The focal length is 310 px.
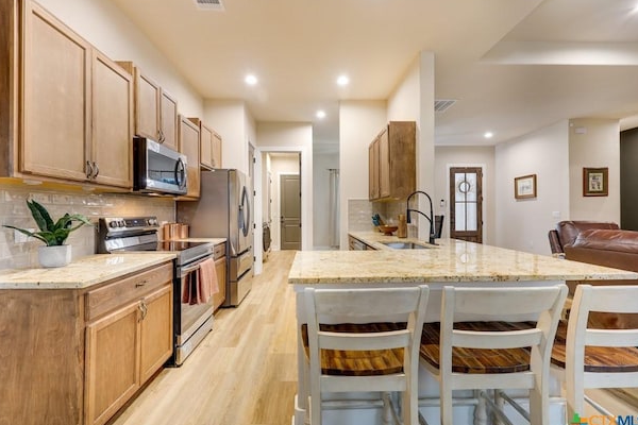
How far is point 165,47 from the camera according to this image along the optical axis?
3.26 meters

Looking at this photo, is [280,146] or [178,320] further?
[280,146]

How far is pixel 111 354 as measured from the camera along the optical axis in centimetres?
163

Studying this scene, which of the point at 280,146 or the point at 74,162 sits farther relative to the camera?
the point at 280,146

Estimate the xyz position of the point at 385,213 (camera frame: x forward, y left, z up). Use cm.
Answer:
(484, -104, -1)

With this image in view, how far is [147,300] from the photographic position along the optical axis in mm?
1966

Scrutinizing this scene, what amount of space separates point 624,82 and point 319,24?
4164mm

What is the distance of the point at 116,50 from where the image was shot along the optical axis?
2611 mm

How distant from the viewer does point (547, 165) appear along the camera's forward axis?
20.2 ft

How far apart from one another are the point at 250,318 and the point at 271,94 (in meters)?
3.08

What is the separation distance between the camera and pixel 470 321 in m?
1.57

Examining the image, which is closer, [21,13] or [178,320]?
[21,13]

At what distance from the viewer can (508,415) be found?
1.64m

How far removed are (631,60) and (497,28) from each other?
2022 millimetres

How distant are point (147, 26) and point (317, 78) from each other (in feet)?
6.27

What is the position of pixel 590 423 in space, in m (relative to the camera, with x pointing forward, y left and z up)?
(1.61, -1.43, -1.11)

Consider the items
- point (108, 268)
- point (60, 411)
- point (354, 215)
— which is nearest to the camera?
point (60, 411)

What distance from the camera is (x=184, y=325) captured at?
243cm

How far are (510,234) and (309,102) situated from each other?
227 inches

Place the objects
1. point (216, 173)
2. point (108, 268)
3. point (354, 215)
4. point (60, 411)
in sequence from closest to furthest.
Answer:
point (60, 411), point (108, 268), point (216, 173), point (354, 215)

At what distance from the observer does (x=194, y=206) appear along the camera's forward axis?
3.67 meters

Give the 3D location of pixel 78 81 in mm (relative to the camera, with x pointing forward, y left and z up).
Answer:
(1778, 1373, 747)

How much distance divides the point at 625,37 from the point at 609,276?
12.0 ft
